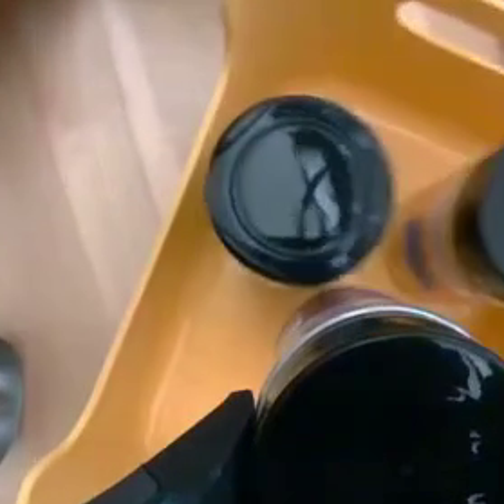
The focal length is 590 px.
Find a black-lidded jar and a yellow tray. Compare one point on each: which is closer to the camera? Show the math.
Black-lidded jar: at (298, 183), depth: about 13.8 cm
Yellow tray: at (447, 107), depth: about 22.5 cm
Depths: 13.8 < 22.5
Closer: black-lidded jar
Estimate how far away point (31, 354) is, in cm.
23.9
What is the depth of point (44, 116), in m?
0.23
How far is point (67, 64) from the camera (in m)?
0.23
